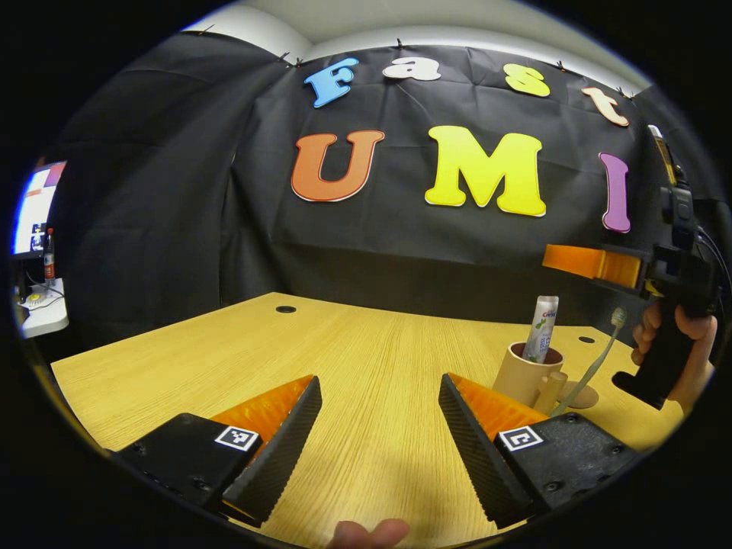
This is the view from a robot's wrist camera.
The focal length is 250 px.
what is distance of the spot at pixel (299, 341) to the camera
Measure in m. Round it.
0.41
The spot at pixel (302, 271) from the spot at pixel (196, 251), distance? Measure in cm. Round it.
36
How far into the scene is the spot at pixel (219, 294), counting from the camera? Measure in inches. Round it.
29
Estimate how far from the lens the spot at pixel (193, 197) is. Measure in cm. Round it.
58
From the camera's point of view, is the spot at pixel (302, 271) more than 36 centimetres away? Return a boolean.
True
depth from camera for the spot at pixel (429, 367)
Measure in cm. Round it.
35
